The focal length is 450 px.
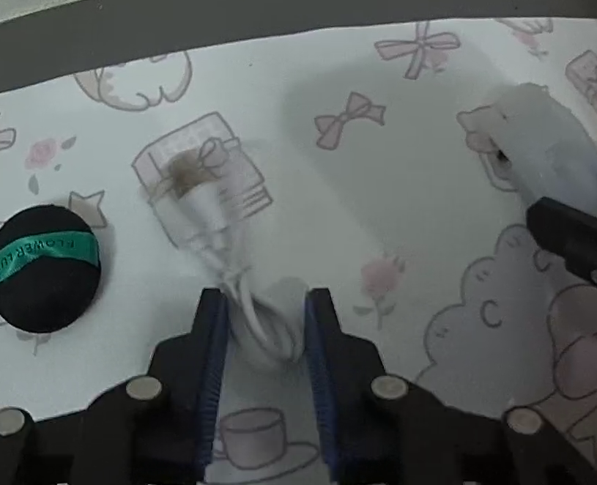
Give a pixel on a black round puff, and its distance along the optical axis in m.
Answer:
(45,268), 0.124 m

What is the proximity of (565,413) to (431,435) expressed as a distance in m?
0.090

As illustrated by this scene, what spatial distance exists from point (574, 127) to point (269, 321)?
0.131m

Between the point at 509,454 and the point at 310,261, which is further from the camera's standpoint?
the point at 310,261

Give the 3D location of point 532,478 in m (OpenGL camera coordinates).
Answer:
(0.039, -0.040, -0.060)

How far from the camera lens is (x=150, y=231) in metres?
0.136

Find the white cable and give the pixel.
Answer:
(247,288)

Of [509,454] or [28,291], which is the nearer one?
[509,454]

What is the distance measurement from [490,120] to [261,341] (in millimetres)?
117

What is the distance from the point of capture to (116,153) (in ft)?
0.467

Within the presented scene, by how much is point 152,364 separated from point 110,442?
0.027 m

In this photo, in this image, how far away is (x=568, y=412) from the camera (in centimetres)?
12.5

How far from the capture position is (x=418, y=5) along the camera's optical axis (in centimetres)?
17.8

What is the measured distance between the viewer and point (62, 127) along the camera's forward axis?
144 mm

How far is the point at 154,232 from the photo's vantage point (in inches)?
5.35

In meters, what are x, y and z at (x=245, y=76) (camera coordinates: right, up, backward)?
(-0.019, 0.061, -0.157)

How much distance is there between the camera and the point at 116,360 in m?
0.121

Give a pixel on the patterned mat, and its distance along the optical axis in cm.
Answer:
(401, 171), 15.0 cm

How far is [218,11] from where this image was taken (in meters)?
0.168

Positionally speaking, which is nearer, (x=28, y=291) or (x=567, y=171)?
(x=28, y=291)
